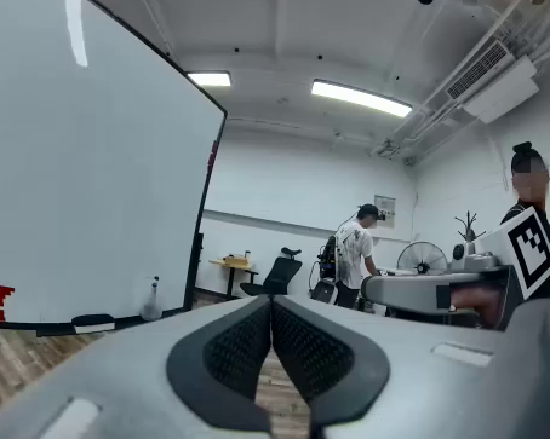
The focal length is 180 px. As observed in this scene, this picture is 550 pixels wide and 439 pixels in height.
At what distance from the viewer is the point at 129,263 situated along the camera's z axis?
0.471 meters

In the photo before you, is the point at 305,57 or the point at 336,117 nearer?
the point at 305,57

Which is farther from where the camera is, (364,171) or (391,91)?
(364,171)

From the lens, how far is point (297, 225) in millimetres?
3072

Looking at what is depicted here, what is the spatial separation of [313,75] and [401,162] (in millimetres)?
2491

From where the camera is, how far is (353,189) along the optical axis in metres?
3.128

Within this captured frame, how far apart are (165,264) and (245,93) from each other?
2901mm

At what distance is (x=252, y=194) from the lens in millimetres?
3094

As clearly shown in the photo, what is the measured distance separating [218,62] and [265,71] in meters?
0.723

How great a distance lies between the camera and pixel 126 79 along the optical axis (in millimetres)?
356

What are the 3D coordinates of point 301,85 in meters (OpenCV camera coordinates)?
(0.382, -1.904, 2.208)

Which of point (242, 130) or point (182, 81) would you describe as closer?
point (182, 81)

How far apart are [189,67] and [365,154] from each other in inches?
132.38

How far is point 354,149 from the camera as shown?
317.4 cm

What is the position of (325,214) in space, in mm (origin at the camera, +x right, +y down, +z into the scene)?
(865, -79, 3091)

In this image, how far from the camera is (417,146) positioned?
108.19 inches

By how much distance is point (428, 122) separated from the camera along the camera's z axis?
2.057 m

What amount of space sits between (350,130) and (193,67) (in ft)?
8.970

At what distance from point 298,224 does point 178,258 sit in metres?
2.547

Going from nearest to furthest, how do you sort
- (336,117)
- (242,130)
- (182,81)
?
(182,81), (336,117), (242,130)

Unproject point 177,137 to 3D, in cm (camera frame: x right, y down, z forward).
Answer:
(-34.9, -29.2, 56.8)

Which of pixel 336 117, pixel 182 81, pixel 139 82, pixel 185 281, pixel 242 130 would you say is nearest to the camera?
pixel 139 82

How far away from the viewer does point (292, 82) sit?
6.852 feet
